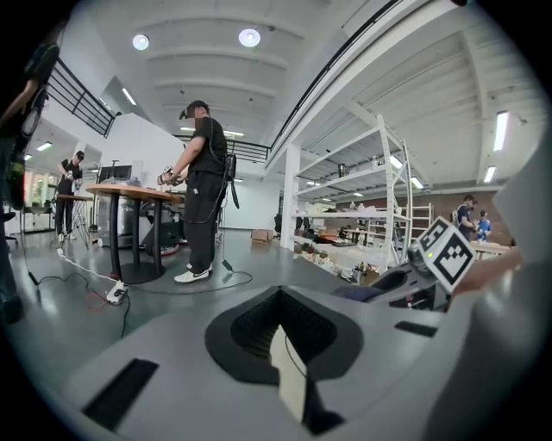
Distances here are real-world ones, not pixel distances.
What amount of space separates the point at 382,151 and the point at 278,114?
17.199 feet

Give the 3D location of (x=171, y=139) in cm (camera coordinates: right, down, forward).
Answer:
(-289.1, -225.3, 261.9)

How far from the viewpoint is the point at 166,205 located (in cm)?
149.6

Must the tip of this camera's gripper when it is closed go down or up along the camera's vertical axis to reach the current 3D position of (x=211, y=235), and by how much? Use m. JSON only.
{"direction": "down", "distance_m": 0.074}

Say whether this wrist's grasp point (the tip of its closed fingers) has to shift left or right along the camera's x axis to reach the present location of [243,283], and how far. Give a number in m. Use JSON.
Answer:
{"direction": "left", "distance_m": 0.310}

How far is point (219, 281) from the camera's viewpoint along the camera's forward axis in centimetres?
108.1

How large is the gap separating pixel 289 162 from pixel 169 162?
10.053ft

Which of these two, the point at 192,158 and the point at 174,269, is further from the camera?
the point at 174,269

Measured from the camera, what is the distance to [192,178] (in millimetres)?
928

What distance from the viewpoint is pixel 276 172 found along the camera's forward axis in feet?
15.152

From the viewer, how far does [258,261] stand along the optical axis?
5.792 feet

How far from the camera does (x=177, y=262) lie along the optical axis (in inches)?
52.06

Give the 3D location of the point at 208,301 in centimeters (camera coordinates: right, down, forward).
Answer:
(-47.4, 56.0, 75.3)

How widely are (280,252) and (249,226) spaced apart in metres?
3.768

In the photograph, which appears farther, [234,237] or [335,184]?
[234,237]

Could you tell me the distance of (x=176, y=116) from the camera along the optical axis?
444.6cm

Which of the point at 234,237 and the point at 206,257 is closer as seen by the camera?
the point at 206,257

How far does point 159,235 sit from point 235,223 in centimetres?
474.8

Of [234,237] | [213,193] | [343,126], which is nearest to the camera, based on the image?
[213,193]

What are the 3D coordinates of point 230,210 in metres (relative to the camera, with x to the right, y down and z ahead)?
(-2.043, -0.468, 5.558)

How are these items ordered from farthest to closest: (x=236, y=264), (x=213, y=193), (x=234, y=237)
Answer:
(x=234, y=237) > (x=236, y=264) > (x=213, y=193)

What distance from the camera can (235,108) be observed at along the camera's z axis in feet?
15.581

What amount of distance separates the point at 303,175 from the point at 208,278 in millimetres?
2383

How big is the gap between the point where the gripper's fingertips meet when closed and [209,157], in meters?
1.191

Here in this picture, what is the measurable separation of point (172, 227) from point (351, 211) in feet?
7.800

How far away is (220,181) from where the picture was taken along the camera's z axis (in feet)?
3.398

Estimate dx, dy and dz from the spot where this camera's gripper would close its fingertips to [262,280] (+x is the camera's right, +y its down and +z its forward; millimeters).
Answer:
(-148, 529, 1095)
